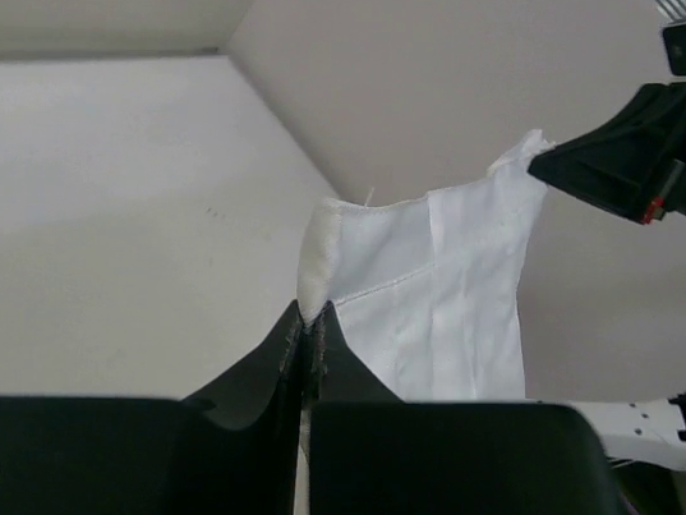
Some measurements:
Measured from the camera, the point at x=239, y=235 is 709 mm away.
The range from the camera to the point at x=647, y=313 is 786 mm.
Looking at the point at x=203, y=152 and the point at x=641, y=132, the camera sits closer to the point at x=641, y=132.
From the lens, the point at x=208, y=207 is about 698 mm away.
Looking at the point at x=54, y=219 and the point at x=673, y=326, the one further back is the point at x=673, y=326.
